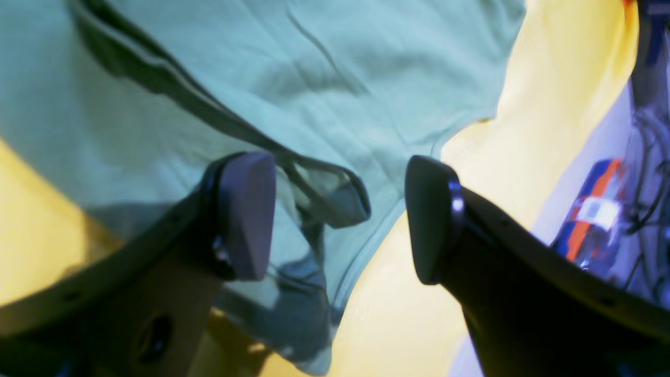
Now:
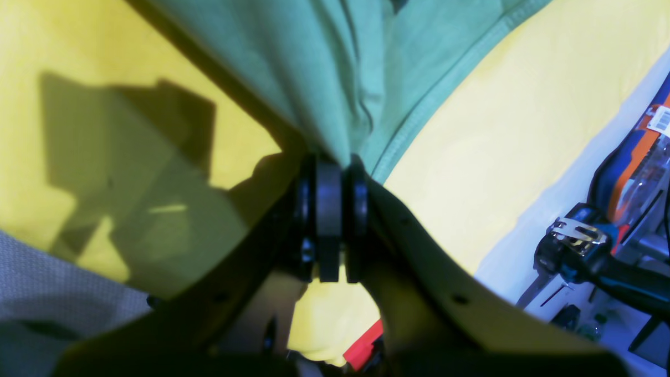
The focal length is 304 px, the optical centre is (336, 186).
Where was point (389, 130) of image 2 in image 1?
[338, 275]
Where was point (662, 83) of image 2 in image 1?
[587, 175]
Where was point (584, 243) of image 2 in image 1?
hidden
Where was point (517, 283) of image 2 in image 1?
hidden
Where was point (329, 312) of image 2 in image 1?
out of view
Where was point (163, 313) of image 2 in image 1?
on the gripper
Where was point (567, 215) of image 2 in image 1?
hidden
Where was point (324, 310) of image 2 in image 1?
out of view
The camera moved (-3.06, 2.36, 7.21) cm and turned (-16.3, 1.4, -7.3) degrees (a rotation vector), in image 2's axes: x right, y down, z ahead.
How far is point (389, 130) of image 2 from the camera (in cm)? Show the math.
Match in image 1: (338, 275)
Lens distortion: small
Corrected for the turn = (338, 275) rotated by (16.3, -1.4, 7.3) degrees = (325, 185)
Parallax in x = 325 - 389 = -64 px
Pixels from centre = 325 - 336 = -11 px
Depth = (focal length · move right - pixels from centre · move ahead) / parallax = (304 · (-3.06) - (-11) · 7.21) / (-64) = (-930.24 - (-79.31)) / (-64) = -850.93 / (-64) = 13.3 cm
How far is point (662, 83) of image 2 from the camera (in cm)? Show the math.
Match in image 1: (587, 175)
Lens distortion: too large to triangulate
Depth by eye ≈ 32.8 cm
